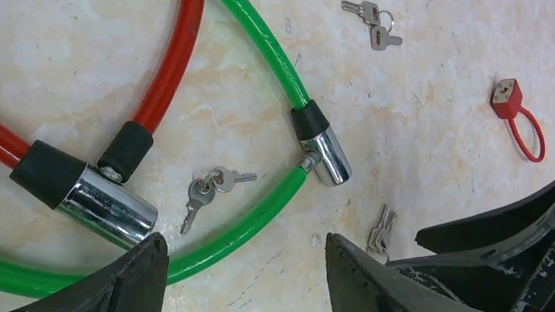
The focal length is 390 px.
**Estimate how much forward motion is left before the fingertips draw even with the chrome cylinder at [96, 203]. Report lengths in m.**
0.019 m

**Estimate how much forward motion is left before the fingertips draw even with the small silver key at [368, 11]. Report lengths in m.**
0.225 m

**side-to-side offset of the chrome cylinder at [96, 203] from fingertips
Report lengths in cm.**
left: 6.4 cm

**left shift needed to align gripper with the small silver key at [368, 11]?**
no

